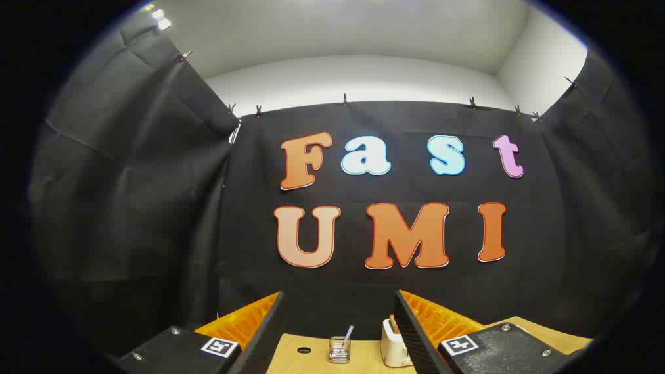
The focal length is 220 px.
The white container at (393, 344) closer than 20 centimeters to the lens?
Nope

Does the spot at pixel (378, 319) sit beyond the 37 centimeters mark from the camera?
Yep

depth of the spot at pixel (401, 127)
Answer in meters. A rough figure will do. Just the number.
1.03

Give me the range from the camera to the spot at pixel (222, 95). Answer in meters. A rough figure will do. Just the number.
2.13

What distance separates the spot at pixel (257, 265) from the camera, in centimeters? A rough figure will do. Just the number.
86

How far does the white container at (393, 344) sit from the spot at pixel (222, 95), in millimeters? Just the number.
2886

